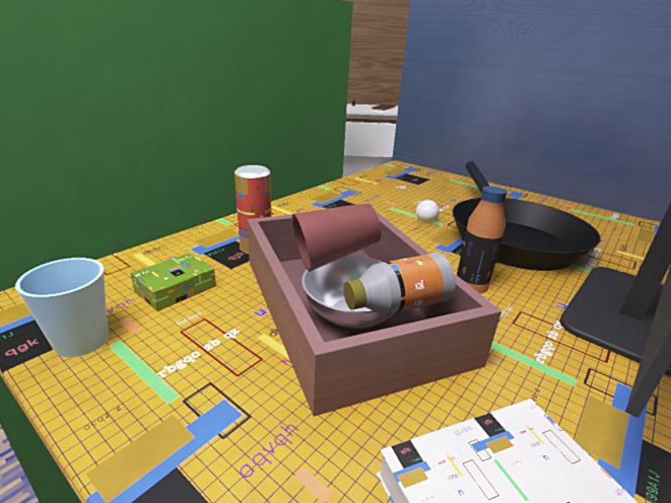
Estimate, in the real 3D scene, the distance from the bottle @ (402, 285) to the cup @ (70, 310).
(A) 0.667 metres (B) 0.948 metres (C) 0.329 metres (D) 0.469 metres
C
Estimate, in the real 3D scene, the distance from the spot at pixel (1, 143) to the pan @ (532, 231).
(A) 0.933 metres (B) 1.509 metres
A
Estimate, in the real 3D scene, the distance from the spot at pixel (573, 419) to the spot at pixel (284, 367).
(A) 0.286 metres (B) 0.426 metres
A
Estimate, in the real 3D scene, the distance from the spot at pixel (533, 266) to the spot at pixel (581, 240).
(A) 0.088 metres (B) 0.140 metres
B
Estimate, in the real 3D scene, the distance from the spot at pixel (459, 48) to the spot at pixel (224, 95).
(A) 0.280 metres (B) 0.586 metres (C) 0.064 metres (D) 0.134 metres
B
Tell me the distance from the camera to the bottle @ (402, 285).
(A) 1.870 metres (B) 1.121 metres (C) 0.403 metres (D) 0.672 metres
C
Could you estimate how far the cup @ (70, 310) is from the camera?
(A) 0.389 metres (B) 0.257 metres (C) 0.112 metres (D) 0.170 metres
A
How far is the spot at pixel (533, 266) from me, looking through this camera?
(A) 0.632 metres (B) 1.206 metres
A
